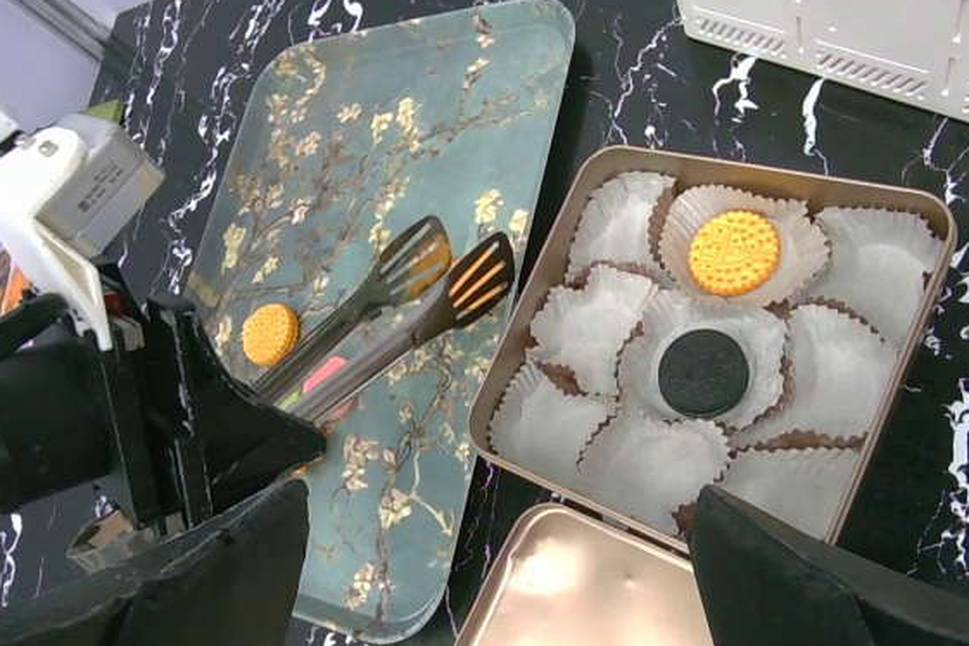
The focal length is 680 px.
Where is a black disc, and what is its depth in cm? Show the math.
Location: (705, 367)
Opposite edges: (658, 373), (748, 373)
Size in the image = 748 - 658 = 90 px
Physical size ~ 4.5 cm
Depth = focal length * physical size / size in the image = 680 * 4.5 / 90 = 34.0 cm
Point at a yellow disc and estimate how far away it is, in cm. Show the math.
Location: (736, 249)
Opposite edges: (690, 253), (779, 253)
Size in the image = 779 - 690 = 89 px
Physical size ~ 4.6 cm
Depth = focal length * physical size / size in the image = 680 * 4.6 / 89 = 35.1 cm
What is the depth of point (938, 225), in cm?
29.1
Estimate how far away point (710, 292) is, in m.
0.364
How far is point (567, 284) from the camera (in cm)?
39.2
